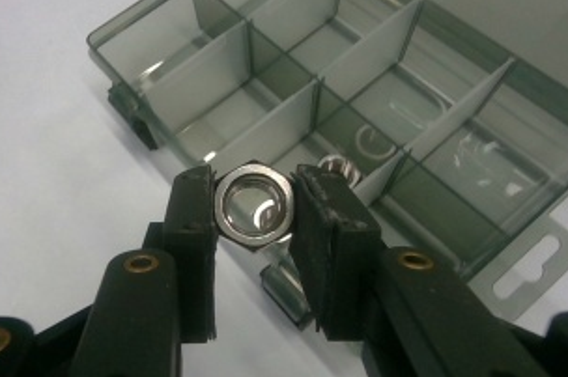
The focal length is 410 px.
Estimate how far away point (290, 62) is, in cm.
18.2
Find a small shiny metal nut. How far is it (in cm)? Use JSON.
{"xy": [255, 198], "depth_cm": 9.7}
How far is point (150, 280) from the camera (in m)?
0.069
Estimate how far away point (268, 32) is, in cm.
20.8
